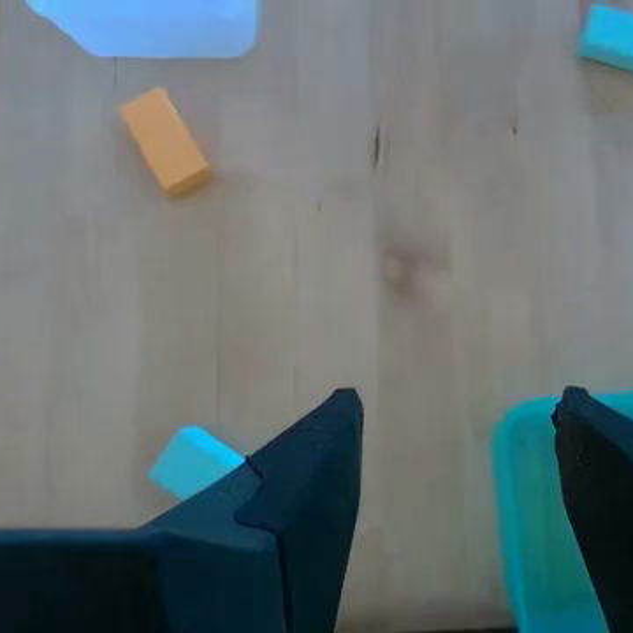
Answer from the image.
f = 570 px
Determine whether the mint green block at pixel (630, 43) is positioned to the right of the gripper in the frame. Write 1 for yes and 0 for no. -> 1
For a straight-on approach to the orange block at pixel (157, 129), what lateral and vertical repositioning does the gripper need first? -> left by 0.155 m; up by 0.049 m
Do the fingers need to come up or go down in the wrist cam's view to aim at the mint green block at pixel (630, 43)? -> up
Estimate the camera's range to the orange block at pixel (157, 129). -> 0.337 m
How far ahead of the fingertips, along the approach axis, is the mint green block at pixel (630, 43)? -> 0.321 m
